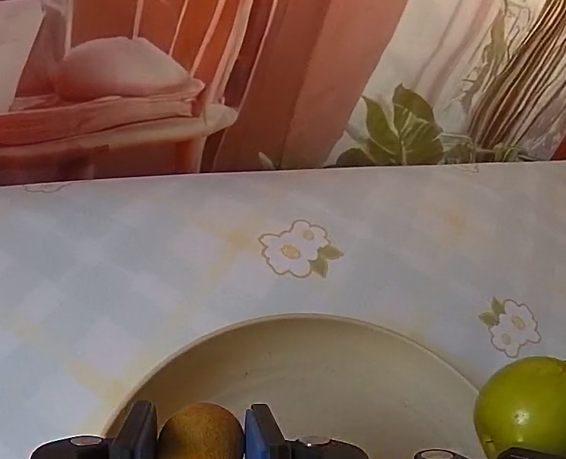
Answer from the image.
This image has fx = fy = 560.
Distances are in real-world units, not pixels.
point <334, 331> → point <166, 196> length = 123 mm
point <365, 369> camera distance = 238 mm
range delta point <166, 196> minus point <334, 331> = 65 mm
point <142, 333> compared to point <555, 438>, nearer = Point <555, 438>
